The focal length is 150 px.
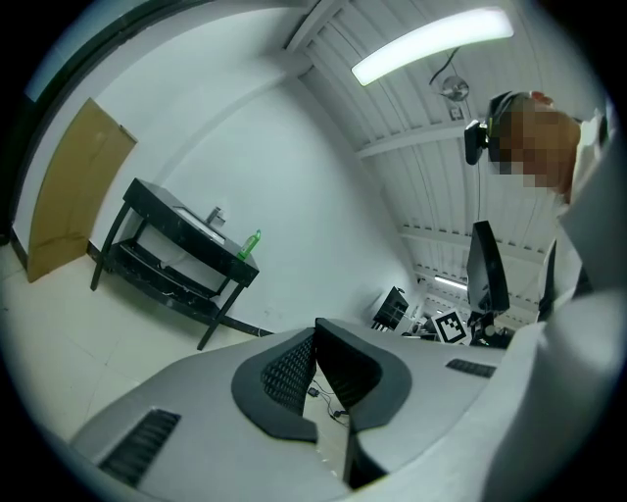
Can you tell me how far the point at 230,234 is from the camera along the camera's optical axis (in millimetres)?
1268

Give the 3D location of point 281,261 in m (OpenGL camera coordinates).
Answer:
(-0.360, -0.129, -1.587)

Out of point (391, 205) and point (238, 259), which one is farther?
point (391, 205)

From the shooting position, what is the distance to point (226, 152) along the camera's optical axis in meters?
1.07

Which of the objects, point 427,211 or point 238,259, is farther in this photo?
point 427,211

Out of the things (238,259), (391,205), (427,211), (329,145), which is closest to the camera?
(238,259)

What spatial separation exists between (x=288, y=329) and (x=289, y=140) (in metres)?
2.27

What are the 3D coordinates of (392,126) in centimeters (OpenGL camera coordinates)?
(89.8, 142.0, -130.3)

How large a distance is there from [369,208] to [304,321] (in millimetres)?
1912

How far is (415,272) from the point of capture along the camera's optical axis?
3.57 m

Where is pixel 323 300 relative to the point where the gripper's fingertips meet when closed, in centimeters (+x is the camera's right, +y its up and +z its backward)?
(12.1, -67.1, -191.8)

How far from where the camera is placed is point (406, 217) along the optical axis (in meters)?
2.49

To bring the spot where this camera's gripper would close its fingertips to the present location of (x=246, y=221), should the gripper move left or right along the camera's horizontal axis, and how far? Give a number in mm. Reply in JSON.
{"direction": "left", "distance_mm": 654}

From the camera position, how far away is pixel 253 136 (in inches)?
45.01

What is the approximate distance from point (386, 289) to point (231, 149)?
345.0 centimetres

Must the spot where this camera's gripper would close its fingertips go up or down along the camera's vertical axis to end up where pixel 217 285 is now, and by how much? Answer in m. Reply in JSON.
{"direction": "down", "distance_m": 0.289}

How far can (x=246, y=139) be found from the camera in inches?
44.13

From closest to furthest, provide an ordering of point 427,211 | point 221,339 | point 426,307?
1. point 221,339
2. point 427,211
3. point 426,307

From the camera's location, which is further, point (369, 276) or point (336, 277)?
point (369, 276)

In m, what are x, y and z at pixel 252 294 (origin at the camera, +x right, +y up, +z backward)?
(-0.670, -0.486, -1.484)

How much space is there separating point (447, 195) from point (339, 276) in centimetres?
190.9

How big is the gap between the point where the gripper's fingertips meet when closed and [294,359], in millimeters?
41

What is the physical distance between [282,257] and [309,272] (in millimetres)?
404

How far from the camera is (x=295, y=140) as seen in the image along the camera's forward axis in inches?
53.45

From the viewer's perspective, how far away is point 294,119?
1281 millimetres

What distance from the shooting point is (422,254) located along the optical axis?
3.07m

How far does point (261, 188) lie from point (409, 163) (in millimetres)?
1854
